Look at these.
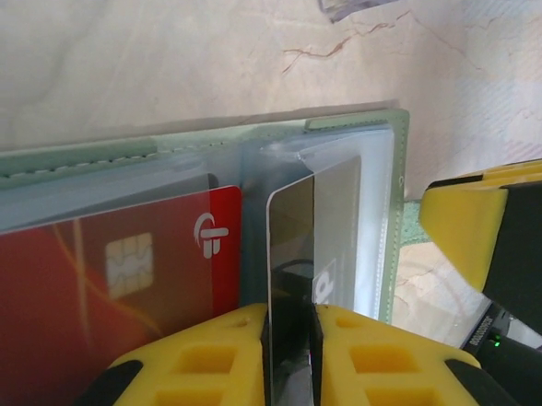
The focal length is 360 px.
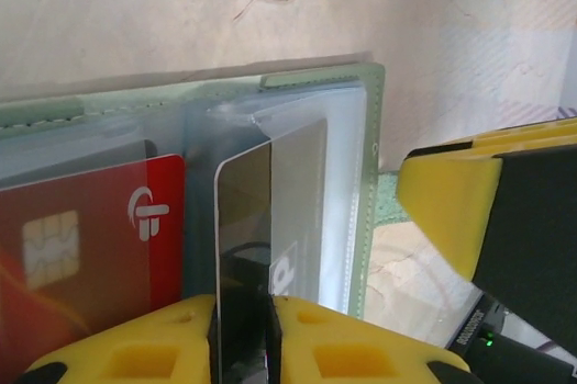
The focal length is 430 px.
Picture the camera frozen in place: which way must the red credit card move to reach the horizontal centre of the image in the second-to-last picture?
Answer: right
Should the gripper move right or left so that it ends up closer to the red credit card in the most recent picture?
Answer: left
